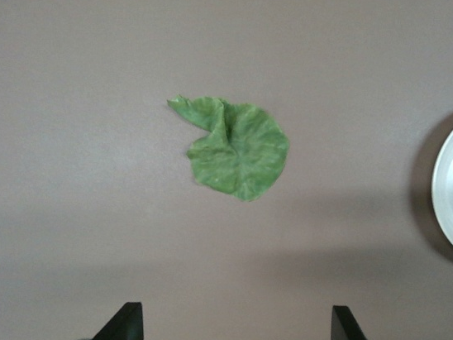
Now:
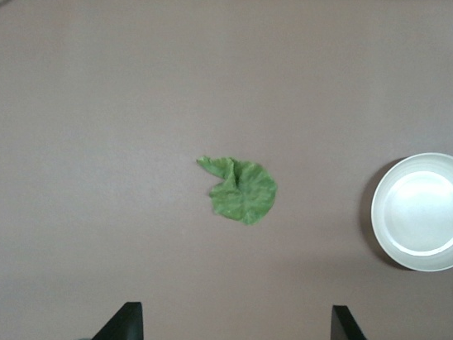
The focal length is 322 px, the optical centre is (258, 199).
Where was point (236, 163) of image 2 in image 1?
[227, 107]
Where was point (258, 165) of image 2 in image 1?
[261, 111]
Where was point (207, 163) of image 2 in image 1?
[185, 106]
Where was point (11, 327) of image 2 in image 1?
out of view
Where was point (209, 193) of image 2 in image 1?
[187, 152]
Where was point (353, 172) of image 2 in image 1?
[404, 123]
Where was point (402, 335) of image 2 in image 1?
out of view
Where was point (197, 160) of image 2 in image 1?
[168, 103]
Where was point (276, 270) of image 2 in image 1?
[286, 267]
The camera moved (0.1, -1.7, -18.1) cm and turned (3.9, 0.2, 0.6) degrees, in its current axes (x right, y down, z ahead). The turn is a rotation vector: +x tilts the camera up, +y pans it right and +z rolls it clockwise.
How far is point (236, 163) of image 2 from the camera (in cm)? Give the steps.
Same point in image 1: (227, 107)
Lens distortion: small
With the camera's turn undone = (227, 107) rotated by (-3.9, -0.2, -0.6) degrees = (226, 131)
Parallax in y = 131 - 163 = -32 px
Pixels from centre = 131 - 199 = -68 px
Depth = (focal length * move down - pixels from centre * move ahead) / parallax = (322 * (-1.7) - (-68) * (-18.1)) / (-32) = (-547.4 - 1230.8) / (-32) = -1778.2 / (-32) = 55.6 cm
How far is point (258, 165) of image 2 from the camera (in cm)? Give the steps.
Same point in image 1: (261, 111)
Lens distortion: small
With the camera's turn undone = (261, 111) rotated by (-3.9, -0.2, -0.6) degrees = (259, 134)
Parallax in y = 134 - 165 = -31 px
Pixels from centre = 134 - 199 = -65 px
Depth = (focal length * move down - pixels from centre * move ahead) / parallax = (322 * (-1.7) - (-65) * (-18.1)) / (-31) = (-547.4 - 1176.5) / (-31) = -1723.9 / (-31) = 55.6 cm
